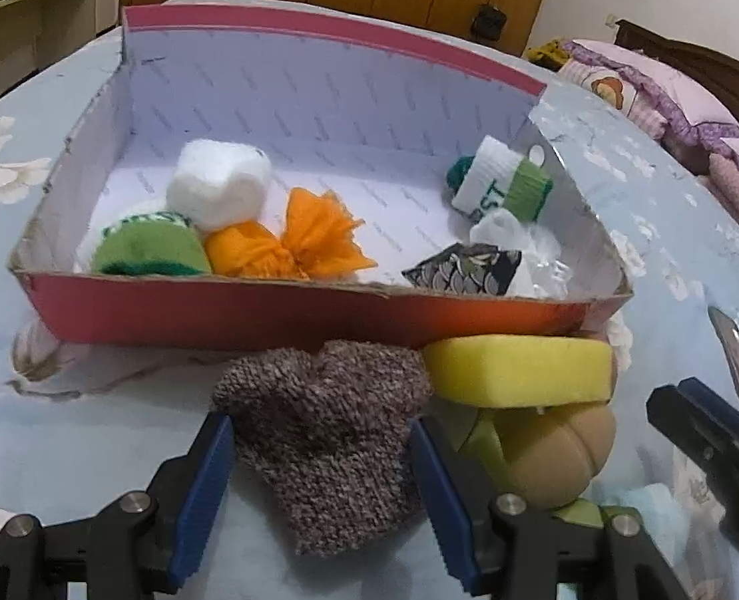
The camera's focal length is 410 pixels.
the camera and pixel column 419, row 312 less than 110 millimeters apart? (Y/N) N.
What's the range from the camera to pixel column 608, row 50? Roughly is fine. It's about 1143 millimeters away.
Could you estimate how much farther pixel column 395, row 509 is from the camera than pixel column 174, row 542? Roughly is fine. Around 44 millimeters, I think.
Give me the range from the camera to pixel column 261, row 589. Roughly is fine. Pixel column 261, row 589 sits about 103 millimeters away.
